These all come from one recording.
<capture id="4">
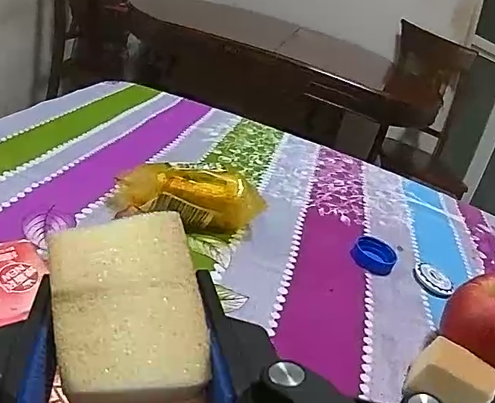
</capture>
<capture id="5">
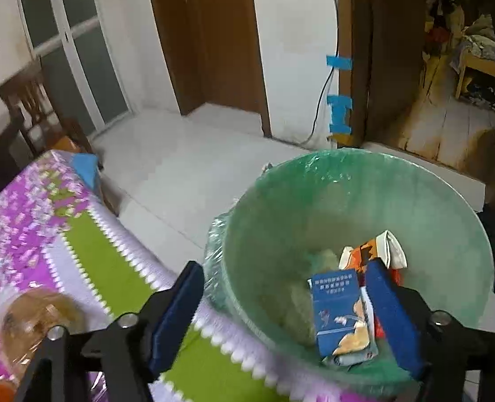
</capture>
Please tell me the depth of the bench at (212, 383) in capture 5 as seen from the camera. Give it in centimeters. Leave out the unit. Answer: 14.5
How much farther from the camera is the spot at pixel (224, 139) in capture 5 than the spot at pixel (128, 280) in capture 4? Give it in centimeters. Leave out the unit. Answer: 164.7
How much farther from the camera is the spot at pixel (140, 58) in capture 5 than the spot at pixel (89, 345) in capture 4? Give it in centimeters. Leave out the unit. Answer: 193.8
